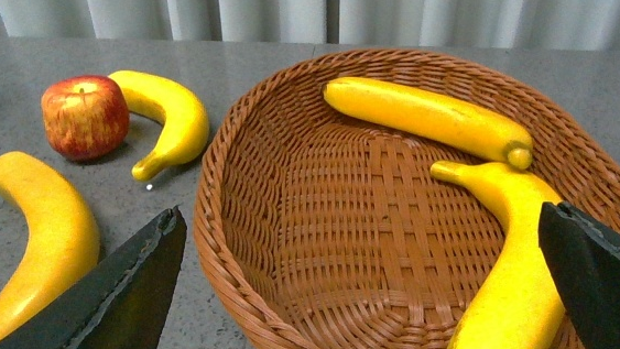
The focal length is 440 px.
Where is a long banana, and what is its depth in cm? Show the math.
Pixel: (460, 123)
Edge pixels: (328, 83), (532, 148)
Span in pixels = √((532 − 328)² + (148 − 83)²) = 214 px
Real span ≈ 17.3 cm
Depth = focal length × real span / span in pixels = 440 × 17.3 / 214 = 35.6 cm
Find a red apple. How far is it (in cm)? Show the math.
Pixel: (84, 107)
Edge pixels: (76, 76), (96, 156)
Span in pixels = √((96 − 76)² + (156 − 76)²) = 82 px
Real span ≈ 7.2 cm
Depth = focal length × real span / span in pixels = 440 × 7.2 / 82 = 38.6 cm
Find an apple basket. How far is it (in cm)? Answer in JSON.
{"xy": [346, 260], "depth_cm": 27.3}
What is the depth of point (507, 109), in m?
0.360
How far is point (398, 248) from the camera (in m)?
0.282
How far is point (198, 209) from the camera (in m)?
0.232
